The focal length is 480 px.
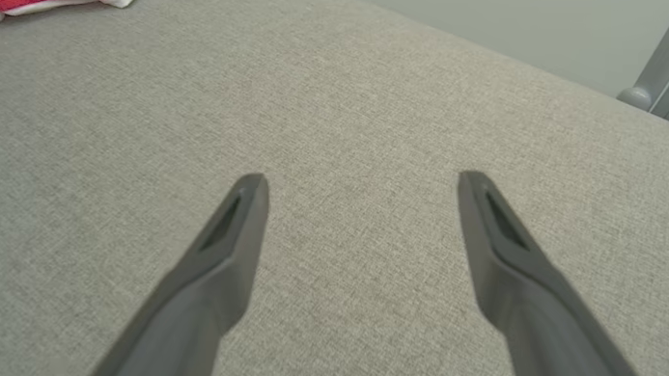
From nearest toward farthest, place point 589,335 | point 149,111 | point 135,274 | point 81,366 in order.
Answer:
point 589,335, point 81,366, point 135,274, point 149,111

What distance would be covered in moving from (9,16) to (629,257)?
1.491 feet

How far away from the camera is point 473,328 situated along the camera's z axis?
0.211 metres

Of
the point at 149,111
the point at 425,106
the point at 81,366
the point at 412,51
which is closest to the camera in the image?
the point at 81,366

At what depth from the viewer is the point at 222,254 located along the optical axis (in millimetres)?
84

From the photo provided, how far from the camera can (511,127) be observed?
0.309 m

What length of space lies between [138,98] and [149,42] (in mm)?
68

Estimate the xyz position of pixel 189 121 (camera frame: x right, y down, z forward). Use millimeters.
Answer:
(-87, -40, 286)

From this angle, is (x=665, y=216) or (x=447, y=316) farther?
(x=665, y=216)

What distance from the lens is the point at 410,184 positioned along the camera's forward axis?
0.865 ft

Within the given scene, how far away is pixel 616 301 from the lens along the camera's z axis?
22.5 cm

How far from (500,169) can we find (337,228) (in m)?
0.109

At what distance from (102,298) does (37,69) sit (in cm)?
18.9

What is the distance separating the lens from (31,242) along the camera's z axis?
22.9 cm

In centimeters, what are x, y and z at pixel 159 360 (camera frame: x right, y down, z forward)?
(-2.4, 2.3, 6.7)

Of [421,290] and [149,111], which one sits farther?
[149,111]

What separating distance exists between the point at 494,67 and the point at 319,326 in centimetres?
26.3

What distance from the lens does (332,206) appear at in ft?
0.819

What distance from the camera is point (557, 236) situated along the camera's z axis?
9.74 inches

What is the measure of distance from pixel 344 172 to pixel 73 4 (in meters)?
0.277

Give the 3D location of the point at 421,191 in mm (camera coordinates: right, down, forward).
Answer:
(48, 2, 261)

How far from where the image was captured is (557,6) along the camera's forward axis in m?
0.599

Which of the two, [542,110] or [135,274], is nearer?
[135,274]
